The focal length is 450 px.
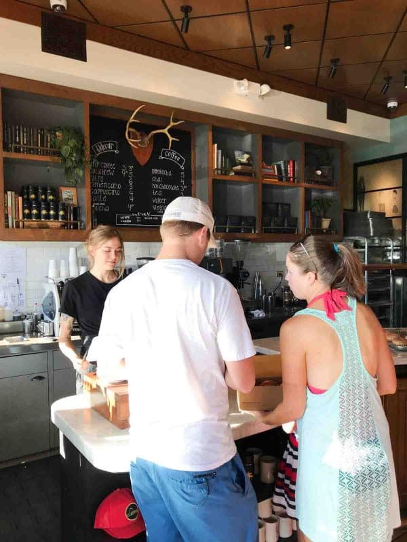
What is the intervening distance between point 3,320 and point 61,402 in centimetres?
221

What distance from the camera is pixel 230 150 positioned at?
5.14 meters

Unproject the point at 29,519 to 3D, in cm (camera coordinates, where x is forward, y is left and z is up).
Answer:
(278, 106, -152)

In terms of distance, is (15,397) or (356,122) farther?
(356,122)

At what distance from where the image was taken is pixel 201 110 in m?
4.44

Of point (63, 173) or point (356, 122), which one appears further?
point (356, 122)

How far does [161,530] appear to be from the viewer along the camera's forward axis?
1382 mm

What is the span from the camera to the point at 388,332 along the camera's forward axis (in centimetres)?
313

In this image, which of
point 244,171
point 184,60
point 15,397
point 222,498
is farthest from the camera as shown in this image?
point 244,171

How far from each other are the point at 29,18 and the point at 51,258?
6.37 ft

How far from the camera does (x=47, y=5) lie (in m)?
3.32

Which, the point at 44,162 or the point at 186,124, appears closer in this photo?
the point at 44,162

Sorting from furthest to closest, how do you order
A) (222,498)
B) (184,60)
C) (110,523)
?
(184,60)
(110,523)
(222,498)

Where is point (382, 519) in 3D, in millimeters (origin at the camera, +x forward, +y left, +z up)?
(1545, -610, -845)

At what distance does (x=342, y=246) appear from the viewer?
1.65 m

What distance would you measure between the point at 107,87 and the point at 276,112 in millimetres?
1838

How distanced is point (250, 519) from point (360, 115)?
523cm

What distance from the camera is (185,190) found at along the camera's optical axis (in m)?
4.72

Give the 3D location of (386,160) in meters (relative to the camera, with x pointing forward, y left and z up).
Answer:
(6.00, -2.42, 1.45)

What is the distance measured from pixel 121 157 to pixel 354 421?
11.5ft

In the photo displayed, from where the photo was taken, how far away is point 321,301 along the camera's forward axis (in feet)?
5.17

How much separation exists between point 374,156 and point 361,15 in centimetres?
283

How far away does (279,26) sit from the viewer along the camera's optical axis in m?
3.72
